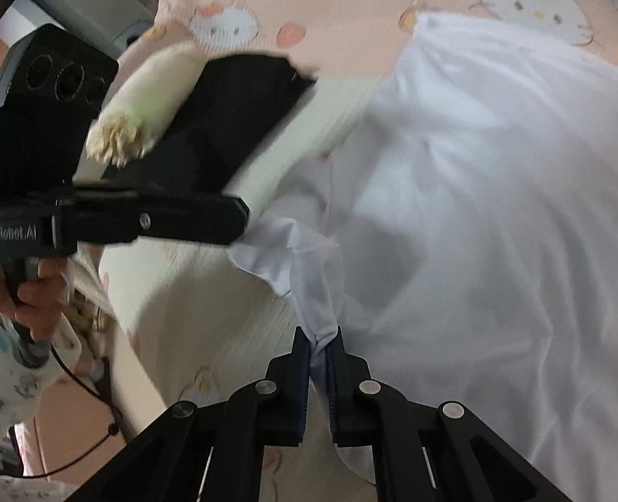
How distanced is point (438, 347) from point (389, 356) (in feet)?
0.09

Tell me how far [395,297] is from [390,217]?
0.180 ft

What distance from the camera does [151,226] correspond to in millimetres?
110

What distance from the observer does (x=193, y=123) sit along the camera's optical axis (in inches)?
10.41

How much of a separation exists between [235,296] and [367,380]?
0.14 metres

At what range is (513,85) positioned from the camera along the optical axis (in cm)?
15.3

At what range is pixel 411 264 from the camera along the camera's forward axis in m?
0.15

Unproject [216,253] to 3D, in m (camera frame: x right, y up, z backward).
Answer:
(-0.082, -0.002, -0.229)

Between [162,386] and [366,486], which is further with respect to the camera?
[162,386]

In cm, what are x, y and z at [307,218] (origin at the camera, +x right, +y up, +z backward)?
(-0.1, 2.3, -18.8)

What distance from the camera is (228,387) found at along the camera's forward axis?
0.574ft

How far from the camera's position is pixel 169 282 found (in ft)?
0.82

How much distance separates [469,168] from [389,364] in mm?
136

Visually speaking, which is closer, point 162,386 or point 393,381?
point 393,381

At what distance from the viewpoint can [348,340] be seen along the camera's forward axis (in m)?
0.15

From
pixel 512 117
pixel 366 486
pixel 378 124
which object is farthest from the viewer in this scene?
pixel 378 124

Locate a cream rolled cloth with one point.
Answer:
(146, 100)

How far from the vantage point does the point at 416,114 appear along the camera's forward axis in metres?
0.19
